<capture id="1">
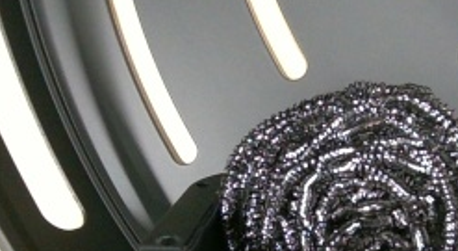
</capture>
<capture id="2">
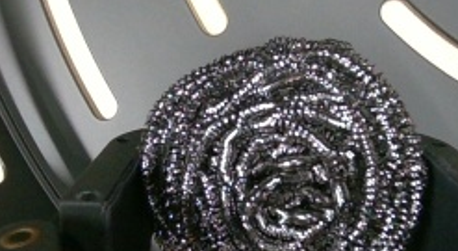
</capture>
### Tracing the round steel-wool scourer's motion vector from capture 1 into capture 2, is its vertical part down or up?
up

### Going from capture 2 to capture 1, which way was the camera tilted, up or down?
up

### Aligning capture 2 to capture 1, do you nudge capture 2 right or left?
right

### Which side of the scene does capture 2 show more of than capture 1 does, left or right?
right

